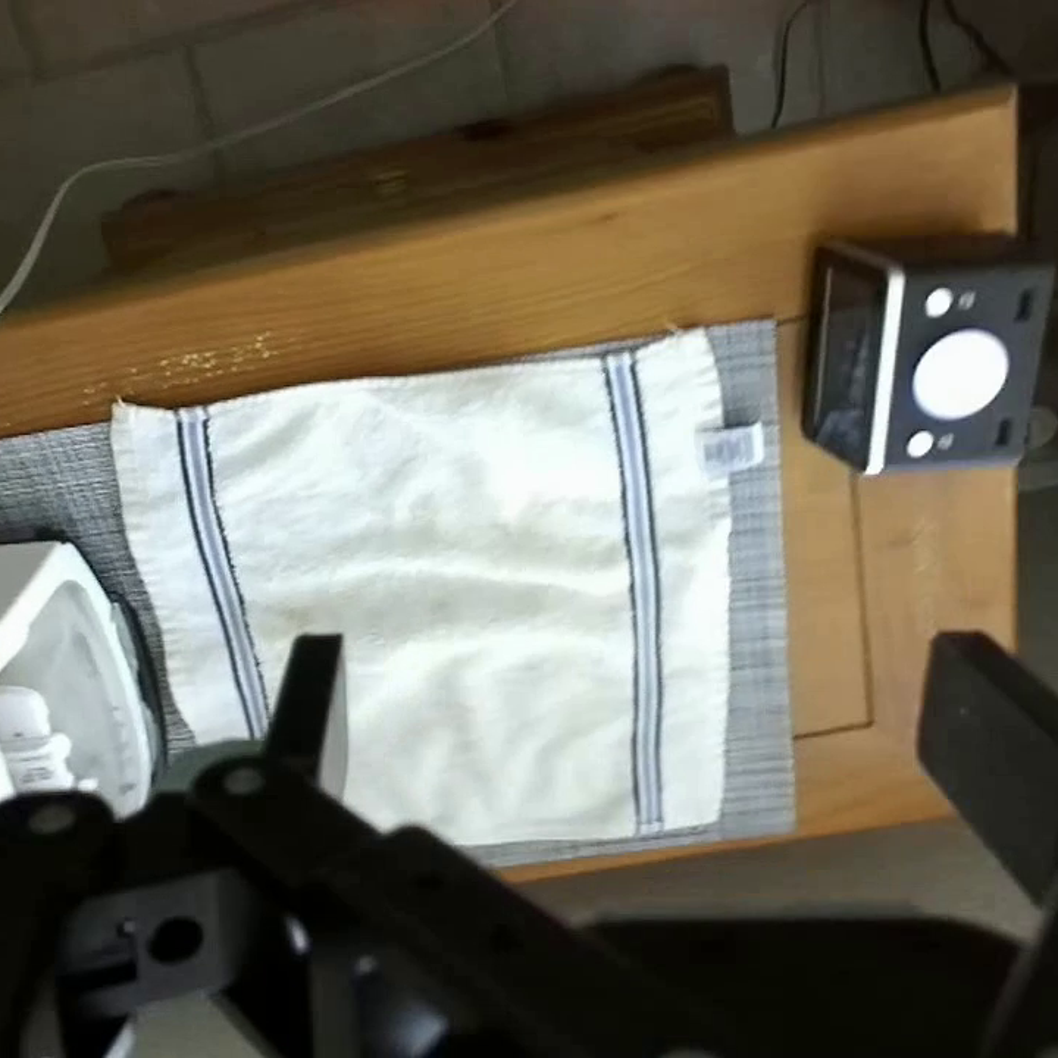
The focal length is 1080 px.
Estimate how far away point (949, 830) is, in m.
0.663
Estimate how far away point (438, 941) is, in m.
0.085
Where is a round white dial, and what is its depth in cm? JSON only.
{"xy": [960, 373], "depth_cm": 47.5}
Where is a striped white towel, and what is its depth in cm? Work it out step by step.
Location: (459, 588)
Edge pixels: (166, 653), (778, 576)
Size in the image = sqrt((778 - 166)^2 + (653 - 576)^2) = 617 px
Real size: about 34.8 cm
Depth = focal length * real size / size in the image = 1080 * 34.8 / 617 = 60.9 cm
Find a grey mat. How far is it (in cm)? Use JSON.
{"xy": [758, 619], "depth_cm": 60.9}
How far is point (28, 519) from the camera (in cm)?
58.8
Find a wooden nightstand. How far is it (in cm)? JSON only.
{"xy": [447, 300], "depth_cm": 53.3}
